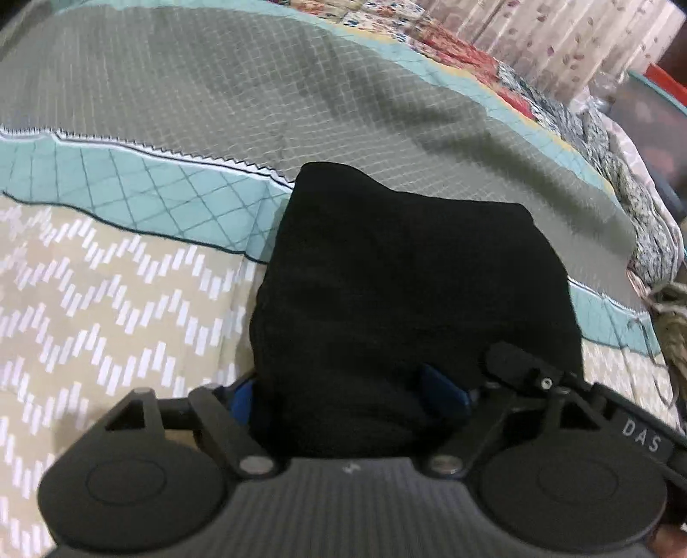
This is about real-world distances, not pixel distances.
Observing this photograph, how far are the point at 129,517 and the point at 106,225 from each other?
19.2 cm

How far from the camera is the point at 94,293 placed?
5.35 inches

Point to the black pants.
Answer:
[402,282]

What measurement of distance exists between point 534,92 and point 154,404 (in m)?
1.122

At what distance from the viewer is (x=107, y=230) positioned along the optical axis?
0.159 meters

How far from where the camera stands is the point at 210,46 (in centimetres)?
25.9

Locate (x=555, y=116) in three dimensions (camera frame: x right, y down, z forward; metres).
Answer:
(0.630, -0.555, 0.728)

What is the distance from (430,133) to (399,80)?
77mm

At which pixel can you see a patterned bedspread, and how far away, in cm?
(128,275), 15.2 cm

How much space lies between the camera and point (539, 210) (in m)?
0.396

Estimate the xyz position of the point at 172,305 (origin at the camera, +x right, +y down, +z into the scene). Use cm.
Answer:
(-9.7, 0.6, 15.5)

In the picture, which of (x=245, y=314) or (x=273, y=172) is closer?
(x=245, y=314)

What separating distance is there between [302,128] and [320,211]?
0.575ft

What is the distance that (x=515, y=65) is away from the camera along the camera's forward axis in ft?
2.796

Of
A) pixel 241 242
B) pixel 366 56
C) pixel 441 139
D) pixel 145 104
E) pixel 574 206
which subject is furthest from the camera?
pixel 574 206

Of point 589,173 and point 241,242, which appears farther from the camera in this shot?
point 589,173

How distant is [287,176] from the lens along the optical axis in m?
0.250

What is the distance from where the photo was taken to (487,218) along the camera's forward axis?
0.193 m

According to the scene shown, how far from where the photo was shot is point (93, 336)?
0.125 meters
